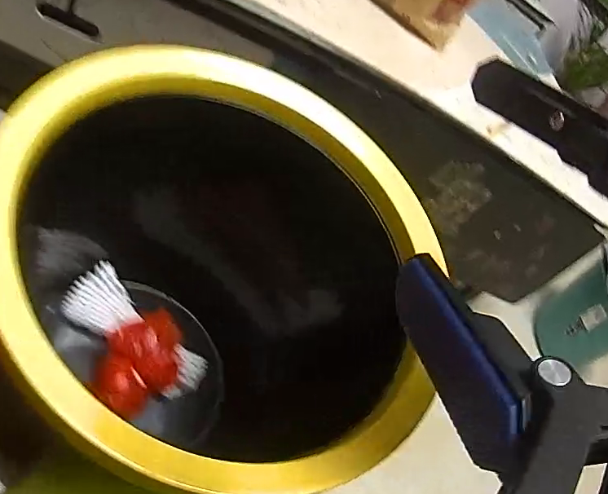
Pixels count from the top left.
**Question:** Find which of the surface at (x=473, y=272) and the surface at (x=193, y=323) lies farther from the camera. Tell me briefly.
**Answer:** I think the surface at (x=473, y=272).

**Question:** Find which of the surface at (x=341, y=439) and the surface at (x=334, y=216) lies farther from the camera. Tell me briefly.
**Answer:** I think the surface at (x=334, y=216).

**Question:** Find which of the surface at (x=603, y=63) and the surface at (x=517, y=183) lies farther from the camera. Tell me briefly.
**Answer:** I think the surface at (x=603, y=63).

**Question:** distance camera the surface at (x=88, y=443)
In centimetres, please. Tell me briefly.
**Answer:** Looks like 16.2cm.

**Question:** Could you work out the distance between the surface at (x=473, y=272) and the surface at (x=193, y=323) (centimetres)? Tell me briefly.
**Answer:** It's about 60.0cm.

